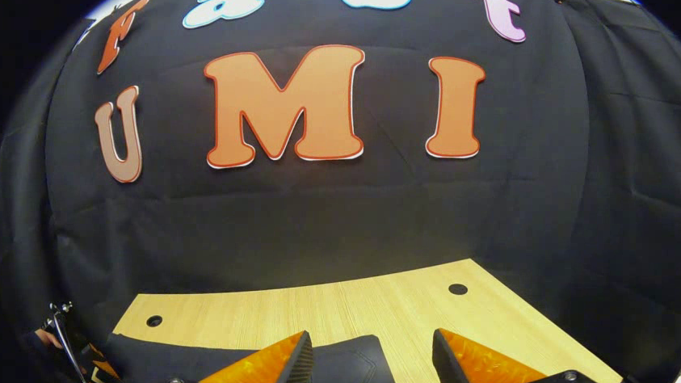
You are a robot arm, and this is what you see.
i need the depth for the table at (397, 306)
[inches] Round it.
21 in

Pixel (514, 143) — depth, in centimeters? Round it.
61 cm

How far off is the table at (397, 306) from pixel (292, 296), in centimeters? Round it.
28 cm

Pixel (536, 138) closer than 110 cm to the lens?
Yes

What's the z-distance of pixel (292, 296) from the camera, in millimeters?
629 mm

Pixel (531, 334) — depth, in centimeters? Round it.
34 cm

